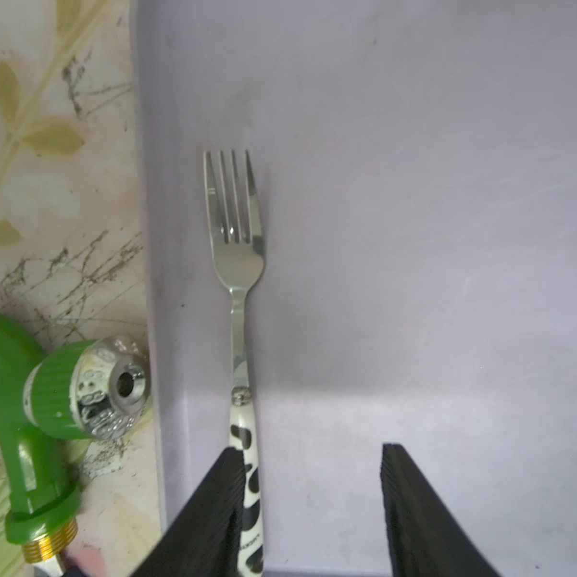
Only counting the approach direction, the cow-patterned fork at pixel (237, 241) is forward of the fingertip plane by 7.1 centimeters.
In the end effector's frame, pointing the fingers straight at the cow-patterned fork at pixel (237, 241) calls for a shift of 3.3 centimeters left and 3.9 centimeters up.
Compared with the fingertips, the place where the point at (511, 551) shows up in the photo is lower.
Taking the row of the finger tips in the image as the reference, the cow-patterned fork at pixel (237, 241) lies above it.
